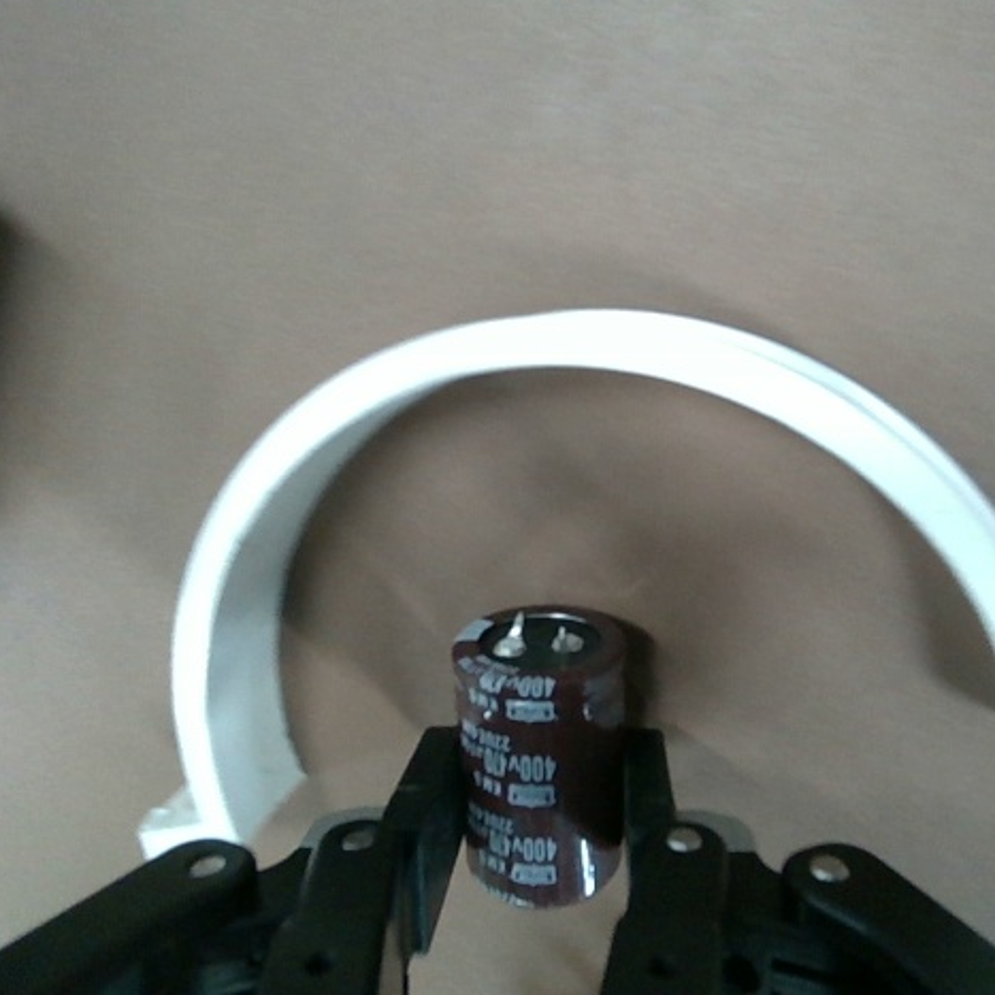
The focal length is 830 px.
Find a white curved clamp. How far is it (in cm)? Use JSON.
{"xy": [629, 365], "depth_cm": 12.1}
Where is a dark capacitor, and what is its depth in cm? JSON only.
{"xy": [537, 746], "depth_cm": 13.4}
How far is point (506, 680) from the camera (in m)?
0.133
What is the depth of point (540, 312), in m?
0.144
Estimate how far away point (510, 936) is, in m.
0.184
